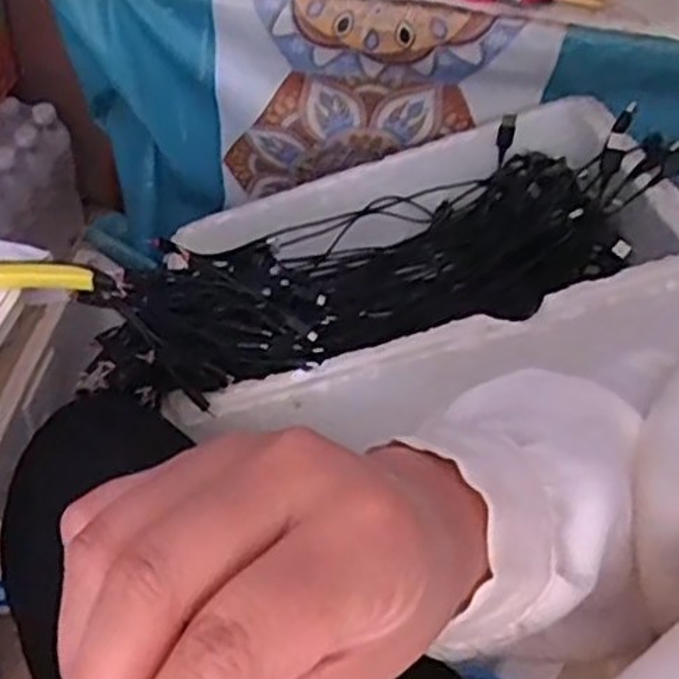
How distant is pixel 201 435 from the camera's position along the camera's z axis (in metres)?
0.67

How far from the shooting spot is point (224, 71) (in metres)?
0.83

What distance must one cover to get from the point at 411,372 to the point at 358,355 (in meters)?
0.04

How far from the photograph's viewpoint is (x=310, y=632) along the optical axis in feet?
0.56

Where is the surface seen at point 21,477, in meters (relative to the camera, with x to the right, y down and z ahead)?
(-0.210, 0.092, 0.538)

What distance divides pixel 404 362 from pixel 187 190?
383mm

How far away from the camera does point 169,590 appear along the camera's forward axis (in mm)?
172

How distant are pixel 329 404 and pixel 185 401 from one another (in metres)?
0.11

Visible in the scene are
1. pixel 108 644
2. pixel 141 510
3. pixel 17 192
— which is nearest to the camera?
pixel 108 644

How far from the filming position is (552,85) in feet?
2.71

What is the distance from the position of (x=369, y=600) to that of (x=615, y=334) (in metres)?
0.50

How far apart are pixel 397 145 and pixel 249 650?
774 mm

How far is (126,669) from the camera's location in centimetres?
16.9

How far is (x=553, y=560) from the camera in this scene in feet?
0.95

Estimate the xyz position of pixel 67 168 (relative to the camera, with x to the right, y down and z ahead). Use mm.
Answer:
(-388, -244, 1161)

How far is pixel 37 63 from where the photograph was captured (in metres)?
1.16

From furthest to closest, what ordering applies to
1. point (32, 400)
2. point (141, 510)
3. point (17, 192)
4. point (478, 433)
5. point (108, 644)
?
point (17, 192) → point (32, 400) → point (478, 433) → point (141, 510) → point (108, 644)

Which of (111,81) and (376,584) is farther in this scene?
(111,81)

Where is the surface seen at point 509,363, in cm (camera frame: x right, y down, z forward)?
(12.2, 1.8, 64.4)

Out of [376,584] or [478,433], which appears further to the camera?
[478,433]

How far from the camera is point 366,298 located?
0.73m

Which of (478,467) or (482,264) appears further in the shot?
(482,264)

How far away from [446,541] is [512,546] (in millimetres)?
29
